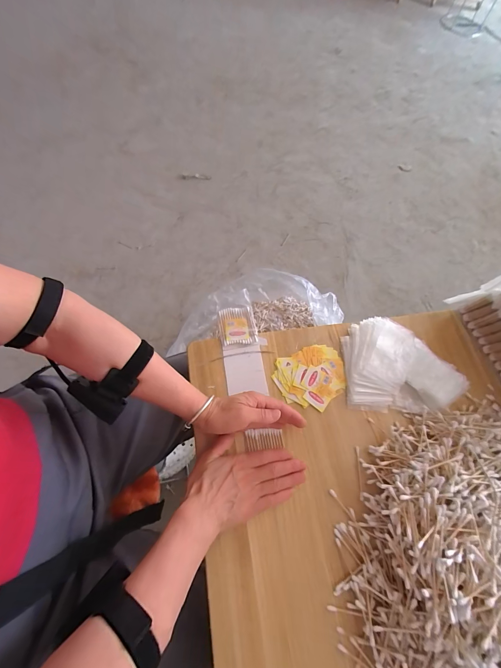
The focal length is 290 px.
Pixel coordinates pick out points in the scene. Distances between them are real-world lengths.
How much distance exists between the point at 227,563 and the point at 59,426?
266 mm

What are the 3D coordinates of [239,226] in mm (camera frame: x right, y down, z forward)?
(-45, -466, 1236)

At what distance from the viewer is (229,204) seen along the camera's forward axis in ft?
4.189

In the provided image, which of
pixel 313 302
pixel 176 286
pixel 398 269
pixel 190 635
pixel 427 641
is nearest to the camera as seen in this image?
pixel 427 641

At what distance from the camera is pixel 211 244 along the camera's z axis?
114.1 centimetres

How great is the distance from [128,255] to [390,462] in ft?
3.752

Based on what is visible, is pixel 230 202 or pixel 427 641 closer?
pixel 427 641

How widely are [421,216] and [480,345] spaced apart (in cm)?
107.3

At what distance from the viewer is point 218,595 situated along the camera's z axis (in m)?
0.334

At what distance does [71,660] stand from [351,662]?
29.0 cm

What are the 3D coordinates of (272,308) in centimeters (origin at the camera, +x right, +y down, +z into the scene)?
(7.1, -8.3, 92.8)

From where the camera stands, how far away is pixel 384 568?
0.350 meters

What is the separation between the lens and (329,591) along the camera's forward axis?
1.116ft

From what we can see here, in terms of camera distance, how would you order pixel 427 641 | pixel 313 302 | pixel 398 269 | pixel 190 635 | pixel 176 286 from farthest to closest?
pixel 398 269
pixel 176 286
pixel 313 302
pixel 190 635
pixel 427 641

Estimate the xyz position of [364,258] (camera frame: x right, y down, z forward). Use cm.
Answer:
(49.8, -33.0, 125.1)

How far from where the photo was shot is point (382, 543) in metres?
0.363

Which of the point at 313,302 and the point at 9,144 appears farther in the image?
the point at 9,144

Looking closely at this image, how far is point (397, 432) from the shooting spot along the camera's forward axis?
1.376 ft

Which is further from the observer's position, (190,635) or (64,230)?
(64,230)

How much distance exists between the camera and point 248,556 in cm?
35.3

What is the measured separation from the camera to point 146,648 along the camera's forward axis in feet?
0.757

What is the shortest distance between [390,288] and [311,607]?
3.424ft

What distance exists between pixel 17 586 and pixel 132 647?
0.112 meters
